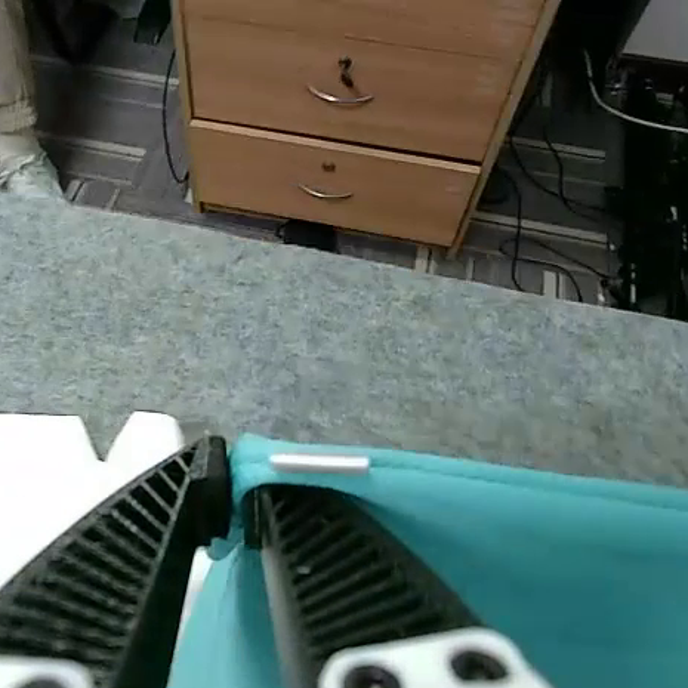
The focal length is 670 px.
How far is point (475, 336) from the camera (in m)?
0.43
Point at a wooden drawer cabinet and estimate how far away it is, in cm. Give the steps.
Pixel: (348, 120)
Endpoints: (185, 125), (509, 125)
Span in the image = 509 - 185 = 324 px
Real span: about 54.3 cm
Depth = focal length * real span / span in the image = 670 * 54.3 / 324 = 112.3 cm
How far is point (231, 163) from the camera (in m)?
1.25
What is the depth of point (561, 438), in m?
0.39
